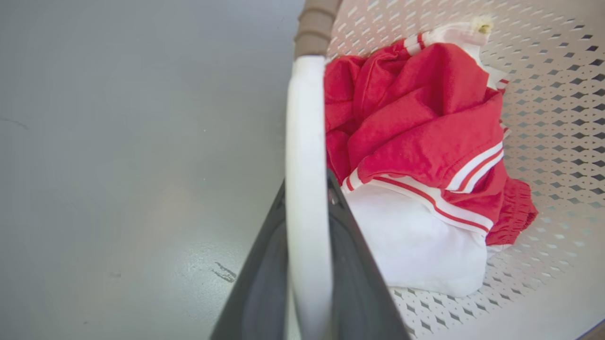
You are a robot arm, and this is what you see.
Q: At what distance from the camera does point (435,98) appear?
[A] 75 cm
[B] 27 cm
[C] 16 cm
[D] 45 cm
A: [C]
Q: what is distance of point (430,75) to the camera
[A] 16 cm
[B] 155 cm
[C] 34 cm
[D] 73 cm
A: [A]
Q: Point (430,96) is how far from the camera?
[A] 16 cm
[B] 33 cm
[C] 11 cm
[D] 23 cm
A: [A]
Q: Checking: how far is point (362,134) from my camera right now?
[A] 36 cm
[B] 24 cm
[C] 16 cm
[D] 55 cm
A: [C]
Q: Please tell me the depth of point (426,107) as seen from the camera.
[A] 38 cm
[B] 60 cm
[C] 24 cm
[D] 15 cm
A: [D]
